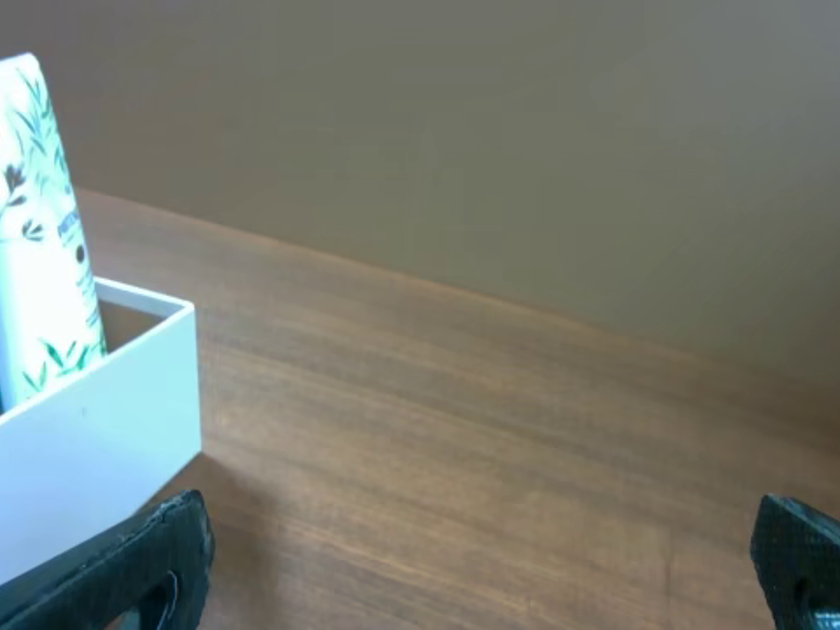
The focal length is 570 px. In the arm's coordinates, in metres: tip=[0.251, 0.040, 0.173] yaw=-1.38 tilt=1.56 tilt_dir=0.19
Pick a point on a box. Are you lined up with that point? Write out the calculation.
Box: pixel (56, 469)
Where the gripper would land if it went straight down: below the picture
Offset right in the picture ≈ -0.165 m
Offset up in the picture ≈ 0.113 m
Picture right, in the arm's axes = (cos(yaw), sin(yaw)) = (cos(-1.38), sin(-1.38)) = (0.190, -0.982)
Picture up, in the arm's axes = (-sin(yaw), cos(yaw)) = (0.982, 0.190)
Move = offset right × picture right + offset up × picture up = -0.165 × (0.190, -0.982) + 0.113 × (0.982, 0.190) = (0.080, 0.183) m
New position = tip + move = (0.251, 0.040) + (0.080, 0.183) = (0.331, 0.223) m
Distance to move = √(0.080² + 0.183²) = 0.200 m
Lined up (within 0.02 m)? 0.200 ≥ 0.02, so no
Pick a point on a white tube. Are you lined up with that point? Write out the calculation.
White tube: pixel (41, 296)
Where the gripper would land if it went straight down: below the picture
Offset right in the picture ≈ -0.198 m
Offset up in the picture ≈ 0.160 m
Picture right, in the arm's axes = (cos(yaw), sin(yaw)) = (cos(-1.38), sin(-1.38)) = (0.190, -0.982)
Picture up, in the arm's axes = (-sin(yaw), cos(yaw)) = (0.982, 0.190)
Move = offset right × picture right + offset up × picture up = -0.198 × (0.190, -0.982) + 0.160 × (0.982, 0.190) = (0.120, 0.225) m
New position = tip + move = (0.251, 0.040) + (0.120, 0.225) = (0.371, 0.265) m
Distance to move = √(0.120² + 0.225²) = 0.255 m
Lined up (within 0.02 m)? 0.255 ≥ 0.02, so no
